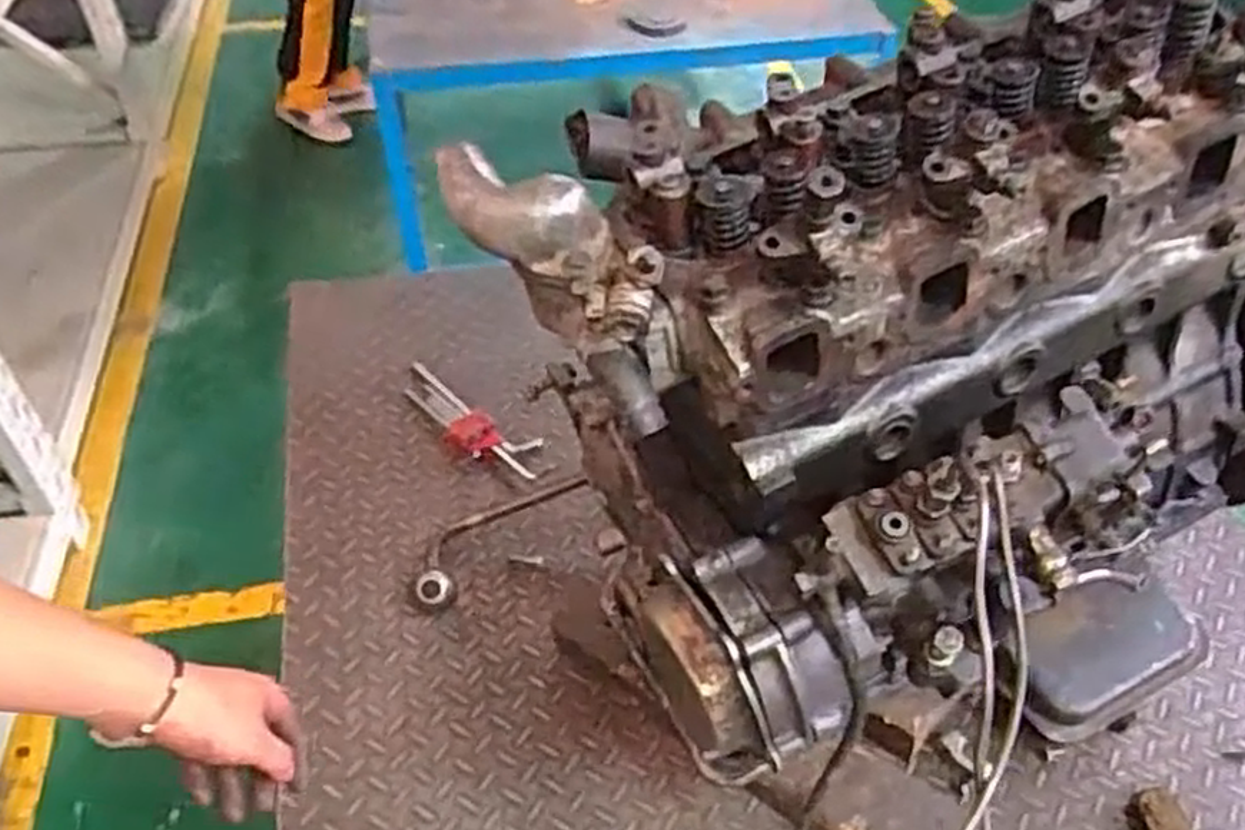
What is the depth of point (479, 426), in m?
1.23
